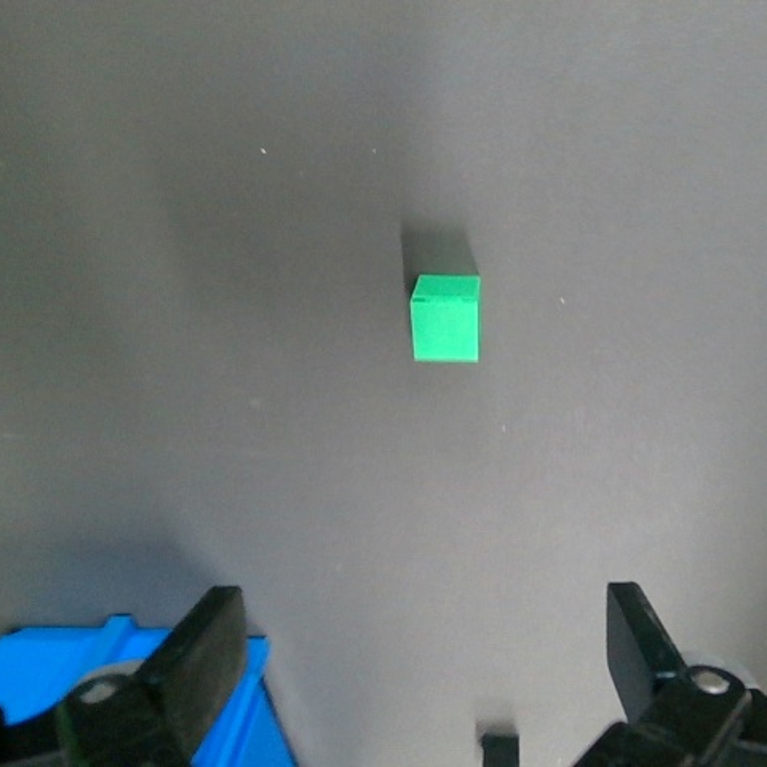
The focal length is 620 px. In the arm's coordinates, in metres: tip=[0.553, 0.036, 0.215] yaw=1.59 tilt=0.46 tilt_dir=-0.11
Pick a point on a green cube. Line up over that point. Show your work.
Green cube: pixel (446, 299)
Going straight down, the gripper lands at: (466, 322)
Error right in the image ≈ -0.011 m
Error up in the image ≈ 0.012 m
Image right, in the arm's axes = (cos(yaw), sin(yaw)) = (cos(1.59), sin(1.59)) = (-0.019, 1.000)
Image up, in the arm's axes = (-sin(yaw), cos(yaw)) = (-1.000, -0.019)
Move = error right × image right + error up × image up = -0.011 × (-0.019, 1.000) + 0.012 × (-1.000, -0.019) = (-0.012, -0.011) m
Target = tip + move = (0.553, 0.036) + (-0.012, -0.011) = (0.541, 0.025) m
Distance to move = √((-0.012)² + (-0.011)²) = 0.016 m
Lined up to begin with (within 0.02 m)? 0.016 < 0.02, so yes
